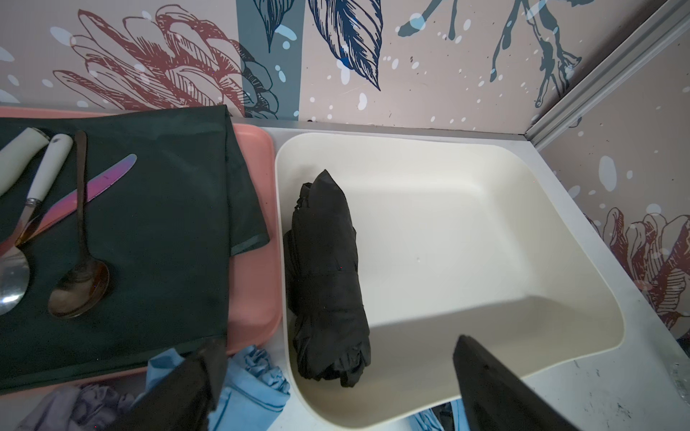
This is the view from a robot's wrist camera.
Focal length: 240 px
Ignoring sideways offset, the storage box at (448, 243) is ahead of the fingertips along the approach axis by 8.8 inches.
The pink tray at (257, 187) lies to the gripper's left.
Counting only the direction the gripper points, the black umbrella at (326, 275) is ahead of the jaw tips by 4.0 inches.
